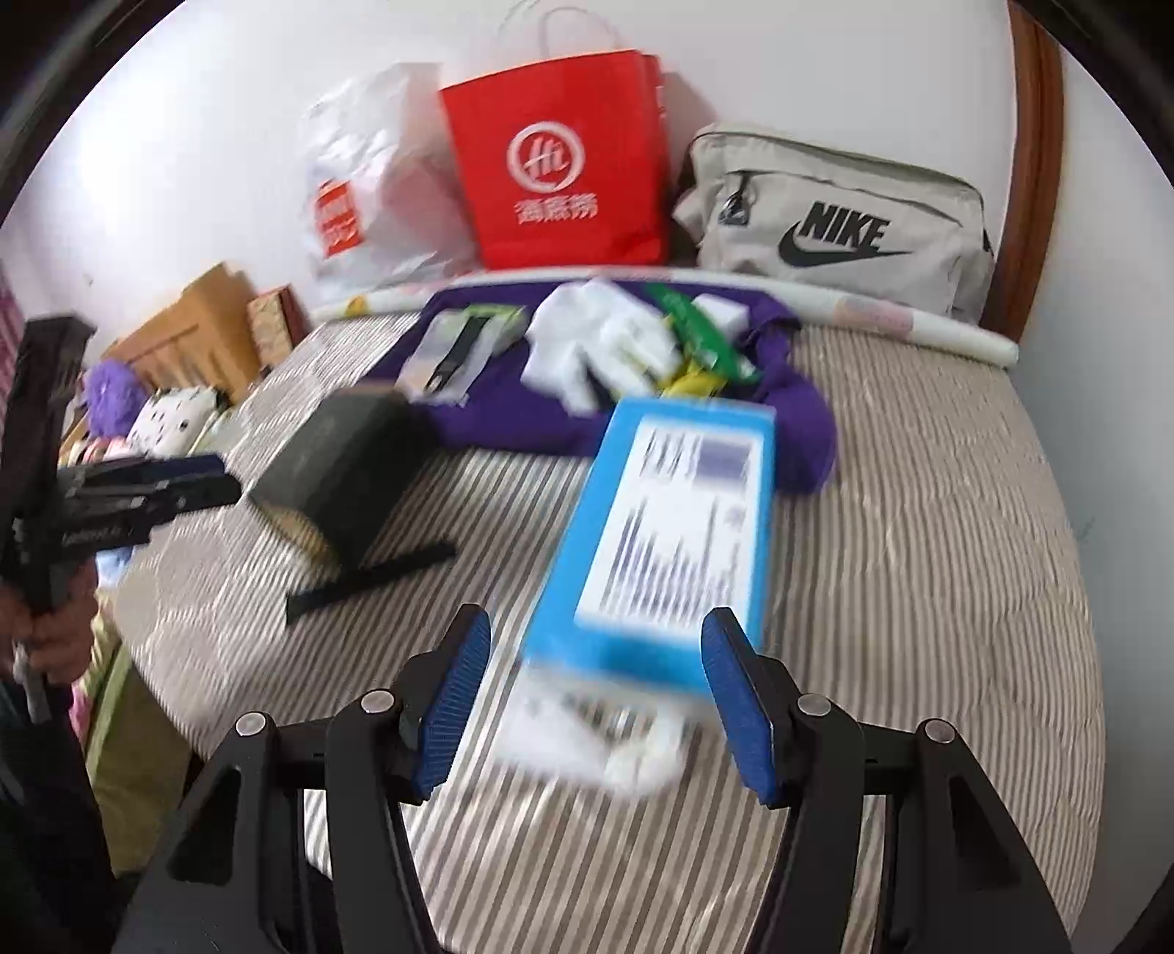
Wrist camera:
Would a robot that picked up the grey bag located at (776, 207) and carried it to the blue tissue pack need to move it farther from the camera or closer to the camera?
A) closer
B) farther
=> A
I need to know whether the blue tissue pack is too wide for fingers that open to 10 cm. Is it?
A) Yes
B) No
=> B
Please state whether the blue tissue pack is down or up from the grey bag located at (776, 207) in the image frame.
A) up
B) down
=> B
